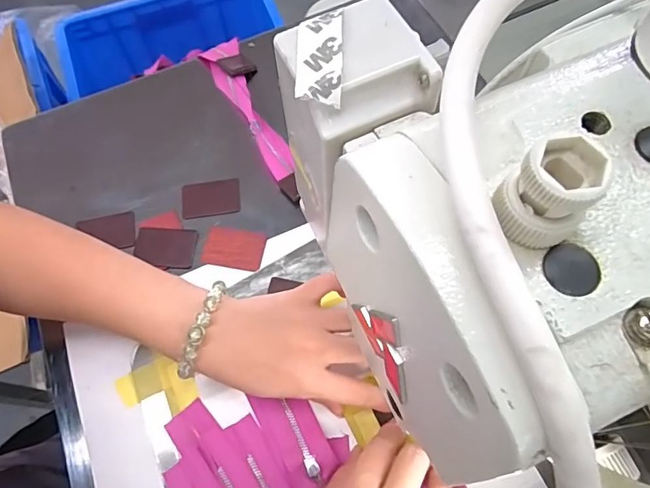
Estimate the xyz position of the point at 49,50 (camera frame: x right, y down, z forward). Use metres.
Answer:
(-0.524, -0.368, 0.868)

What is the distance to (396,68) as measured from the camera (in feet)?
0.500

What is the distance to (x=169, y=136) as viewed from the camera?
17.76 inches

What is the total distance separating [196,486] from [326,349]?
0.439 ft

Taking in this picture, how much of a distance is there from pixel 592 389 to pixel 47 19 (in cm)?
103.8

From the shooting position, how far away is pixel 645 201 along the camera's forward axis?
115 millimetres

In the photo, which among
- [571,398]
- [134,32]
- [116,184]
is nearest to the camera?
[571,398]

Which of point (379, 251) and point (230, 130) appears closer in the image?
point (379, 251)

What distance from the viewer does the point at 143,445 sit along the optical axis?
1.130 feet

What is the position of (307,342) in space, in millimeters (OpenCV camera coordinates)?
(-12, 65, 311)

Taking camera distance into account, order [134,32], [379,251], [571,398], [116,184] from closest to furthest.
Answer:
[571,398]
[379,251]
[116,184]
[134,32]

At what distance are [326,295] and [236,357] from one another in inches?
2.95

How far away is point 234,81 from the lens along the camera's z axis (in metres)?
0.461

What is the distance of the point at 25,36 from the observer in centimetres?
74.8

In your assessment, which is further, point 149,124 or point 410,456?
point 149,124

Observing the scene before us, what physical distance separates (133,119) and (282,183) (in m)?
0.173

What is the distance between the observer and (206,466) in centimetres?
32.9

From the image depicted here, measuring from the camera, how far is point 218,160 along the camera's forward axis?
0.435 m

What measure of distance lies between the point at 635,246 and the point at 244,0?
34.64 inches

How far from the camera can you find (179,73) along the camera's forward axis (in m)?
0.480

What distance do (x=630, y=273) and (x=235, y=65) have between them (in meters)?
0.443

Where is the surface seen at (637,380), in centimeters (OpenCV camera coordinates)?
(7.1, 3.1, 10.7)

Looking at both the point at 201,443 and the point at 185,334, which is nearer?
the point at 185,334
